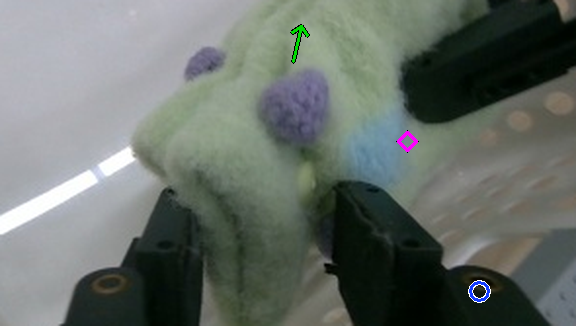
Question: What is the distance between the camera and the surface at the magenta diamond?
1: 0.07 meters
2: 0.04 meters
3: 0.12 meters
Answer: 3

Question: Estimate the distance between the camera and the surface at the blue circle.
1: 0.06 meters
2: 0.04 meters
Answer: 1

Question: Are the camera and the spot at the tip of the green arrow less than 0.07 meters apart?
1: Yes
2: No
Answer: 2

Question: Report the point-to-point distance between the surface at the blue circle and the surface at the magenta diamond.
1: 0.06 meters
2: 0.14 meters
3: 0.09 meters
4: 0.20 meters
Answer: 1

